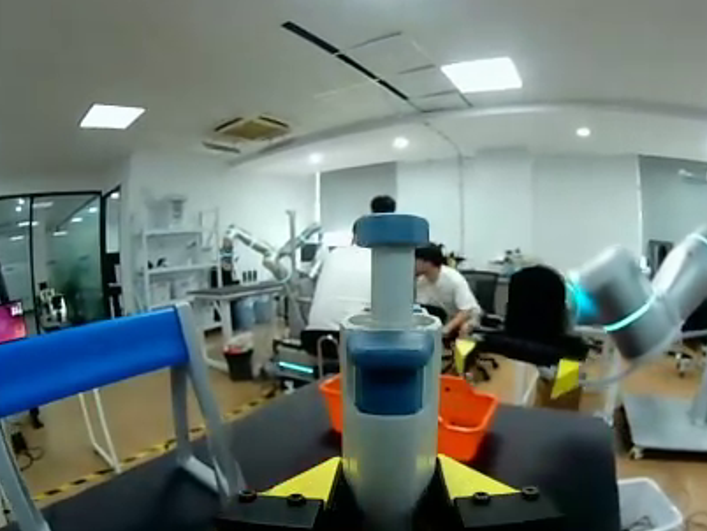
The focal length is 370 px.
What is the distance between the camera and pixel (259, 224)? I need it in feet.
19.5 ft
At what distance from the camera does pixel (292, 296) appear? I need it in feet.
10.1 ft
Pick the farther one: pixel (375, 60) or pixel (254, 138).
pixel (254, 138)
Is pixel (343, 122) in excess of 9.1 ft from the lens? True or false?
true
